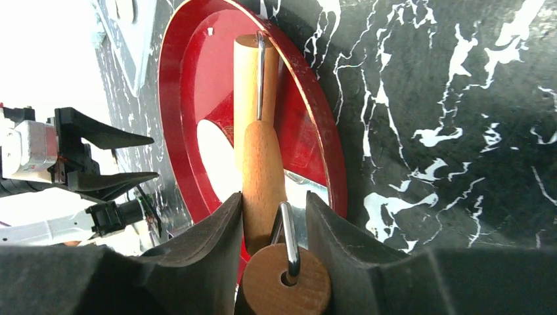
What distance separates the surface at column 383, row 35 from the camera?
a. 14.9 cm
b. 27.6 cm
a
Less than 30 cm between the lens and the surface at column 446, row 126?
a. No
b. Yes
b
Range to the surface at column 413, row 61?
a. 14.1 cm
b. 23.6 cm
a
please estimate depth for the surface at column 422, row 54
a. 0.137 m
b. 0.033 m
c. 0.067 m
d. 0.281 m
a
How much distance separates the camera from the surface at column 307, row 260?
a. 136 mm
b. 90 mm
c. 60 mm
b
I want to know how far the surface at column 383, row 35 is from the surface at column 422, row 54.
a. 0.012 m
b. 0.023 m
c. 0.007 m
b
